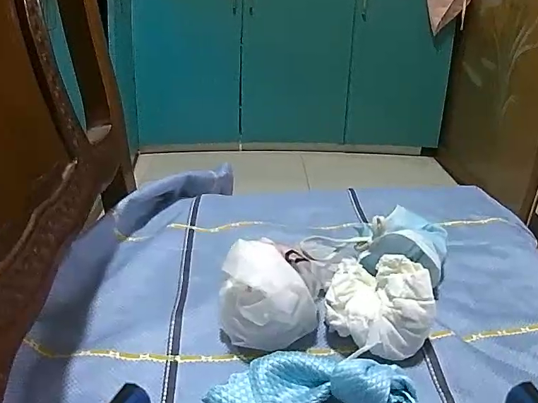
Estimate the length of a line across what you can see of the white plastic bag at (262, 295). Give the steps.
Physical size ~ 5.5 cm
Edge pixels: (219, 295), (311, 295)
Size in the image = 311 - 219 = 92 px
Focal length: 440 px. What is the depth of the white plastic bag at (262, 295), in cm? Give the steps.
Distance = focal length * physical size / size in the image = 440 * 5.5 / 92 = 26.3 cm
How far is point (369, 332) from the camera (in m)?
0.256
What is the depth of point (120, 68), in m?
1.255
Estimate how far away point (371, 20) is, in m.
1.469
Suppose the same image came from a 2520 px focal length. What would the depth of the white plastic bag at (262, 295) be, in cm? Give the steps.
Distance = focal length * physical size / size in the image = 2520 * 5.5 / 92 = 150.7 cm
